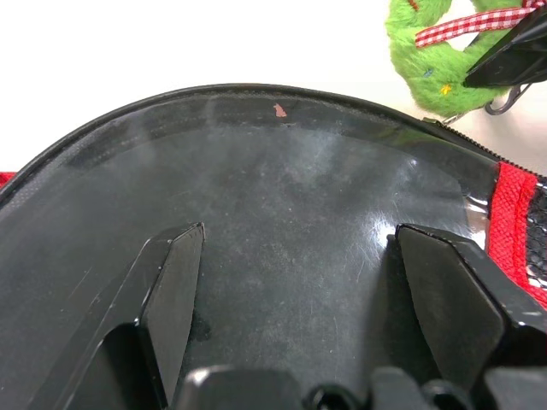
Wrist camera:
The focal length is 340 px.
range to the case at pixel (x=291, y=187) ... 124mm.
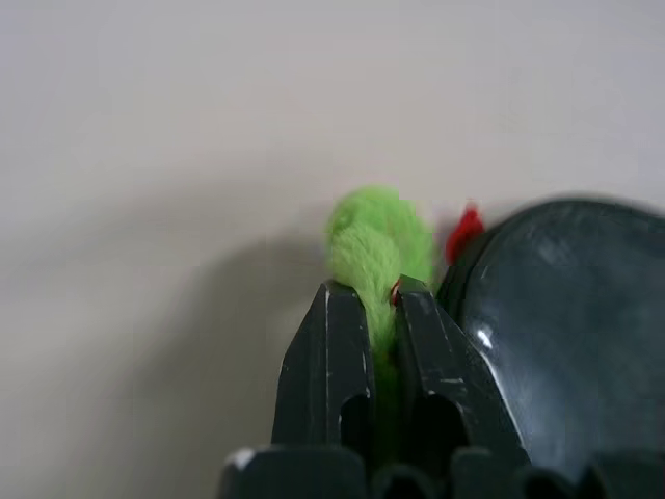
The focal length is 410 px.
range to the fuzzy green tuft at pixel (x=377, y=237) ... 90mm.
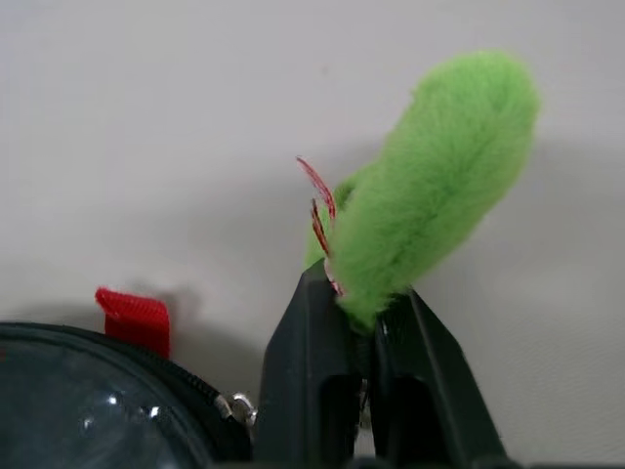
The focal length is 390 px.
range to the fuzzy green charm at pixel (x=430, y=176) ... 61mm.
